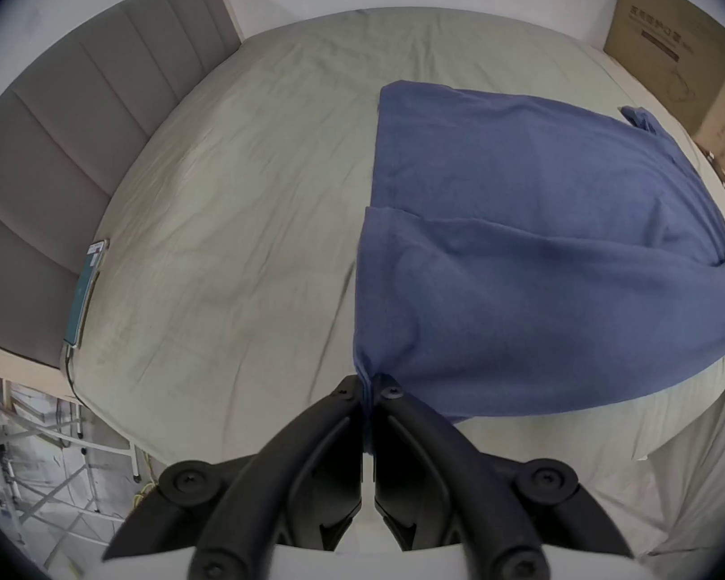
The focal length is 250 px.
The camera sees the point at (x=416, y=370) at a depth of 13.8 cm.
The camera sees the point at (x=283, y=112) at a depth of 26.9 cm.
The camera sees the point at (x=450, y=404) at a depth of 13.1 cm.
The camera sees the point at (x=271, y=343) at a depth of 16.7 cm.
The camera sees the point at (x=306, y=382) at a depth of 15.5 cm.
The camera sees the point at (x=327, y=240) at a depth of 18.9 cm.
